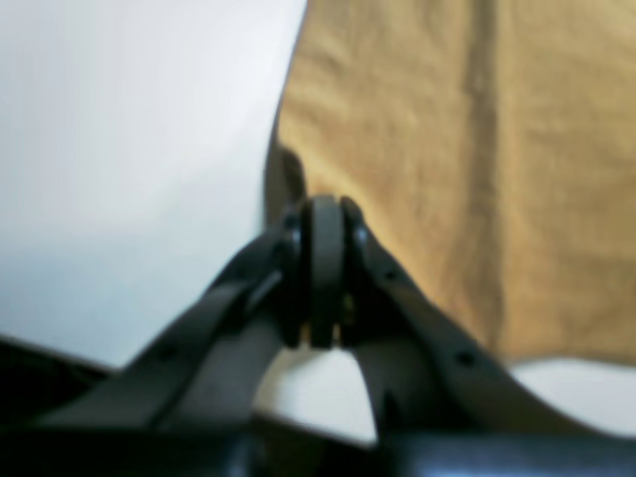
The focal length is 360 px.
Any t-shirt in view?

Yep.

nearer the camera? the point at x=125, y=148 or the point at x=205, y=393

point at x=205, y=393

